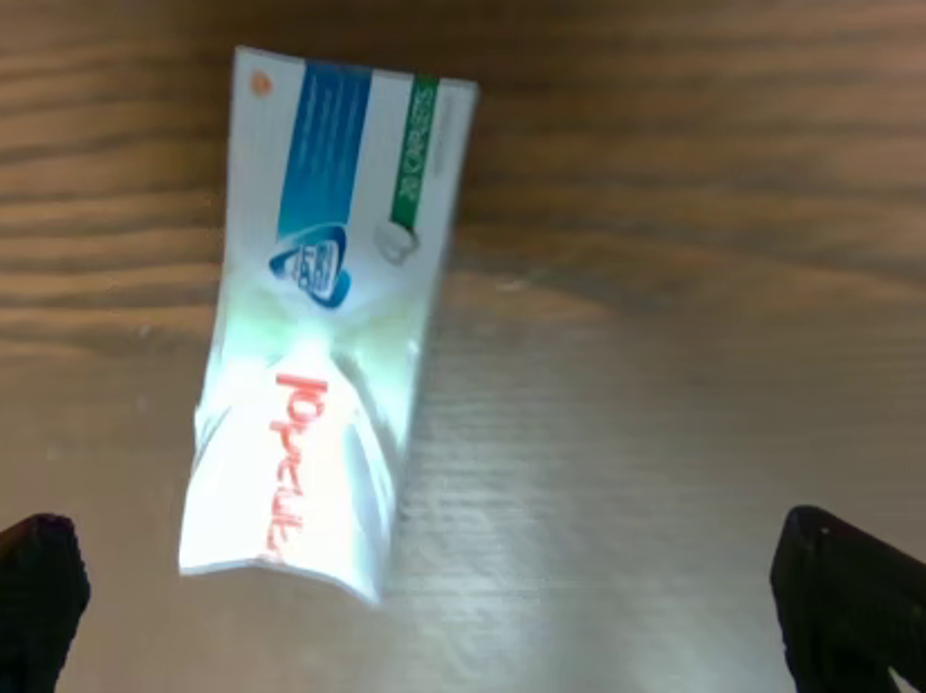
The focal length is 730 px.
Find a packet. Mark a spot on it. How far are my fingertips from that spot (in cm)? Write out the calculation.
Where the fingertips would meet: at (404, 548), depth: about 9.5 cm
Packet: at (348, 133), depth: about 15.1 cm
Forward = object depth - fingertip depth = 15.1 - 9.5 = 5.6 cm
Right of the fingertips: about -1.2 cm
Down from the fingertips: about -6.6 cm
Total distance = sqrt(forward^2 + right^2 + down^2) = sqrt(5.6^2 + (-1.2)^2 + (-6.6)^2) = 8.7 cm
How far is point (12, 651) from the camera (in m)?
0.085
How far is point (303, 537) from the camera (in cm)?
16.4
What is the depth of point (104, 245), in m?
0.190
